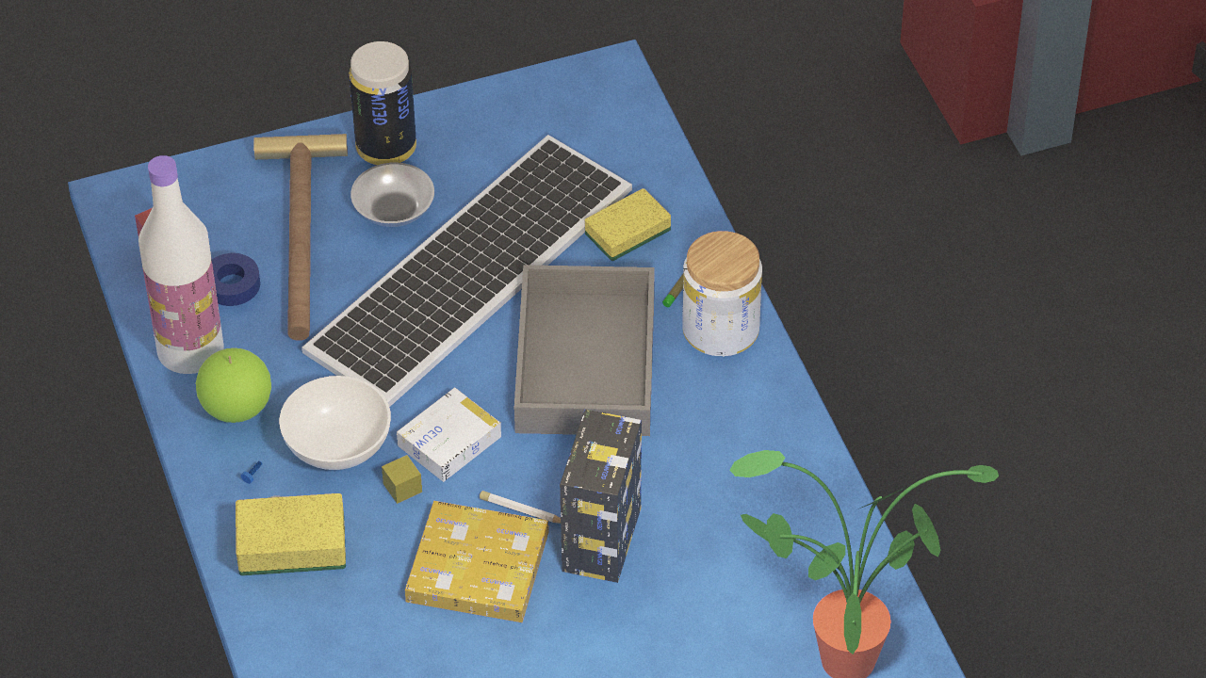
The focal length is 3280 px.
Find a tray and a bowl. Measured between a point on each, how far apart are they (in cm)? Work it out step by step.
Tray: at (583, 346), depth ≈ 372.7 cm
Bowl: at (392, 194), depth ≈ 388.2 cm
Offset in the image plane ≈ 29.0 cm
Depth offset = 388.2 - 372.7 = 15.5 cm
Straight-line distance = sqrt(offset in the image plane^2 + depth offset^2) = sqrt(29.0^2 + 15.5^2) = 32.9 cm
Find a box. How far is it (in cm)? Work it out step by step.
Pixel: (477, 561)
Edges: (417, 550), (536, 571)
Size in pixels = sqrt((536 - 417)^2 + (571 - 550)^2) = 121 px
True size ≈ 13.0 cm
Distance = focal length * true size / size in pixels = 3280 * 13.0 / 121 = 352.4 cm
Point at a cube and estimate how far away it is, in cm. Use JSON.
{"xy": [401, 478], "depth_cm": 356.7}
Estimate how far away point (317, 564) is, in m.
3.52
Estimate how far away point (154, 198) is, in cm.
352.8
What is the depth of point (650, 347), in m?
3.67
